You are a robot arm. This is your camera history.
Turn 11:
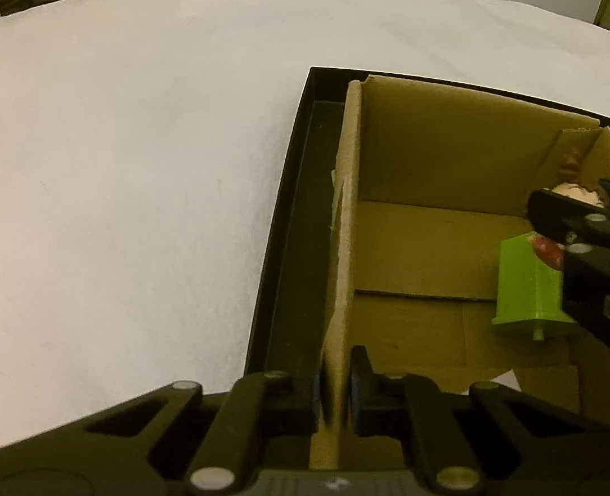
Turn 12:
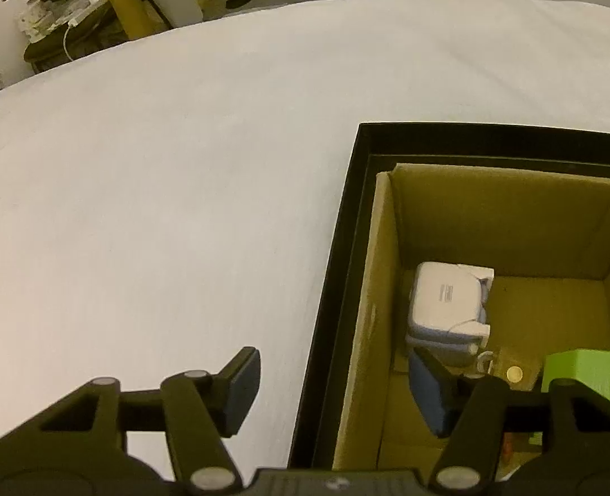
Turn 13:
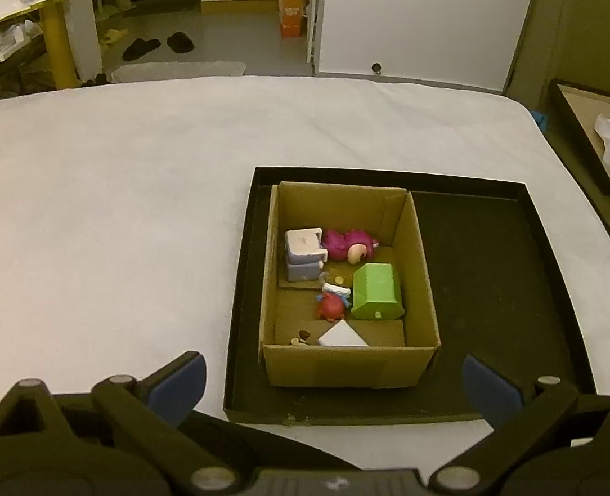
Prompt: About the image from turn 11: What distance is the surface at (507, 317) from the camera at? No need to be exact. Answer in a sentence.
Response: The picture puts the surface at (507, 317) at a depth of 188 millimetres.

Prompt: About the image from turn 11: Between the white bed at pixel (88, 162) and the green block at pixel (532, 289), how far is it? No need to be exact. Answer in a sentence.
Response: The distance separating the green block at pixel (532, 289) and the white bed at pixel (88, 162) is roughly 328 millimetres.

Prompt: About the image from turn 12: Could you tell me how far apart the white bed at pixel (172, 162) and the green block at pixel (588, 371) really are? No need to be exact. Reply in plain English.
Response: Straight-line distance, the white bed at pixel (172, 162) to the green block at pixel (588, 371): 388 millimetres.

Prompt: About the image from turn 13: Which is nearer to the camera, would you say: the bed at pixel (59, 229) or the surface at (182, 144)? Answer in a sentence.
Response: Of the bed at pixel (59, 229) and the surface at (182, 144), the lower depth value goes to the bed at pixel (59, 229).

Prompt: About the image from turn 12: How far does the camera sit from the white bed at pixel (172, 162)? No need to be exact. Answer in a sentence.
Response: The white bed at pixel (172, 162) sits 401 millimetres from the camera.

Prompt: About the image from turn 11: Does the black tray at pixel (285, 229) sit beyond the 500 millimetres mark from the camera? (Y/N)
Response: N.

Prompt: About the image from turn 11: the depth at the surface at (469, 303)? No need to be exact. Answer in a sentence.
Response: The camera is separated from the surface at (469, 303) by 218 millimetres.

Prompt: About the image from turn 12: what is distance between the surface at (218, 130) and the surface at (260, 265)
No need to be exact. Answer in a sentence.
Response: A straight line from the surface at (218, 130) to the surface at (260, 265) would be 183 millimetres long.

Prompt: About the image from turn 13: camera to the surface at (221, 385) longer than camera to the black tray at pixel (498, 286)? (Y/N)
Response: N.

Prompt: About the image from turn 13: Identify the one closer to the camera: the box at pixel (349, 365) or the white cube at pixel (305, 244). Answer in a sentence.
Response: The box at pixel (349, 365) and the white cube at pixel (305, 244) differ in depth, and the closer of them is the box.

